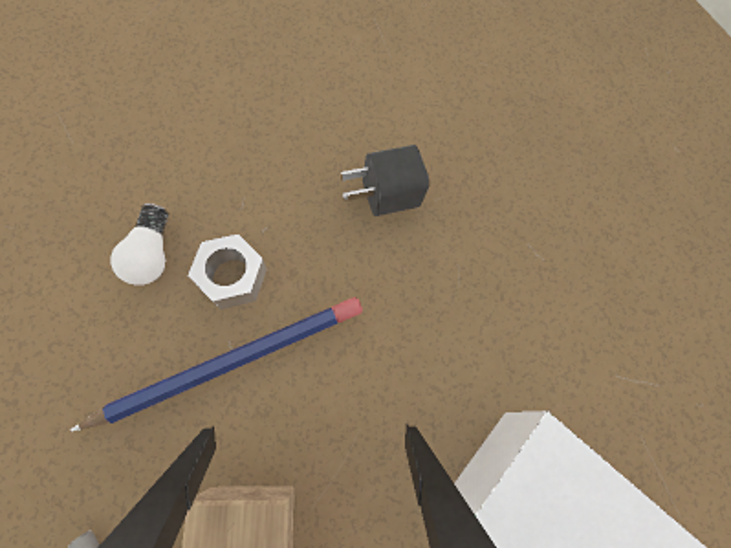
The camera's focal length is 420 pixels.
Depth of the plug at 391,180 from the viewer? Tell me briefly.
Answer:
That's 21.7 cm.
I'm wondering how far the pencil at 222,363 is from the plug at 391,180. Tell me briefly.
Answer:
Close to 12.4 cm.
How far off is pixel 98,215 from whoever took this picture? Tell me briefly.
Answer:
Looks like 22.7 cm.
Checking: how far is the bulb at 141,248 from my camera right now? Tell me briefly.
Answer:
About 20.0 cm from the camera.
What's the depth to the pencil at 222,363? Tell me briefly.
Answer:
Looks like 19.9 cm.
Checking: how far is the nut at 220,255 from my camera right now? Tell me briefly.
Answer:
21.6 cm.
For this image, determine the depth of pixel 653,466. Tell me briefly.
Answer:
That's 21.2 cm.
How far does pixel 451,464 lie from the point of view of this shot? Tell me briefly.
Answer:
20.2 cm.
